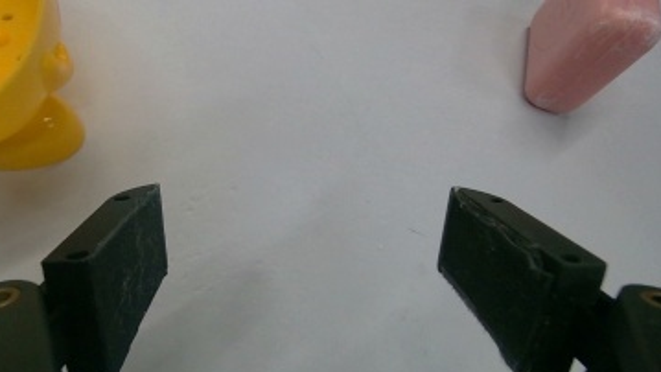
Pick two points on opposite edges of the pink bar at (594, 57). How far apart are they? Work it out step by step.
True size ≈ 5.4 cm
Edge pixels: (525, 57), (641, 57)
Size in pixels = 641 − 525 = 116 px
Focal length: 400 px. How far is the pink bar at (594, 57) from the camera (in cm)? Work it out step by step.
Depth = focal length × true size ÷ size in pixels = 400 × 5.4 ÷ 116 = 18.6 cm
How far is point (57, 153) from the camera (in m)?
0.152
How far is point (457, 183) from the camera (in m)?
0.181
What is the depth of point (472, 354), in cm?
14.5
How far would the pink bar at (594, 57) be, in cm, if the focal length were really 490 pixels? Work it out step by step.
Depth = focal length × true size ÷ size in pixels = 490 × 5.4 ÷ 116 = 22.8 cm
